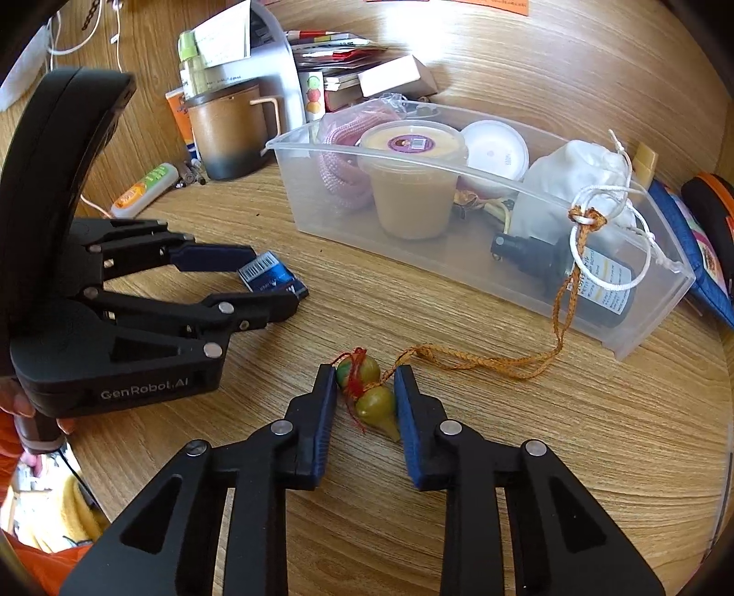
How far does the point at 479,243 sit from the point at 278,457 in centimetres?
13.1

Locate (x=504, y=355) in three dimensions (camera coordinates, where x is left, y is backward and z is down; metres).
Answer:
(-0.075, -0.134, 0.027)

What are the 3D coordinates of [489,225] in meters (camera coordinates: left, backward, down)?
(-0.062, -0.124, -0.039)

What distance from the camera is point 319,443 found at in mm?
74

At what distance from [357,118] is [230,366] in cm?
19.7

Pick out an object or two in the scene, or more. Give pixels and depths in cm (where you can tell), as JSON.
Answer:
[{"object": "orange cord", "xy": [495, 362]}, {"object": "gourd charm", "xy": [369, 394], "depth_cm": 10.8}, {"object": "pouch", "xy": [578, 179], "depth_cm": 11.1}]

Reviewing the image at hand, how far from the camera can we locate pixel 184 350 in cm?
8.2

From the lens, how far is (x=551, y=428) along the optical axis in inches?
4.18

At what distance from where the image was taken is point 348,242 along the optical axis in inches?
7.51

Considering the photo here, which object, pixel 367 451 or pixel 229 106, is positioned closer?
pixel 367 451

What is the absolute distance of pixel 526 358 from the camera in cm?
13.2

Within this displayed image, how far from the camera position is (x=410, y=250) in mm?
167

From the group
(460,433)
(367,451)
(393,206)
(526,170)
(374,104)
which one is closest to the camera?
(460,433)

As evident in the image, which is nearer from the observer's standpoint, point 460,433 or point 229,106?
point 460,433

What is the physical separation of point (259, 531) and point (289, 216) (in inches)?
8.80

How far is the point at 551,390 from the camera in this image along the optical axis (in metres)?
0.118

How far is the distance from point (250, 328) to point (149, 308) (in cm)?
5.2

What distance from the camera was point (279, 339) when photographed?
148 mm
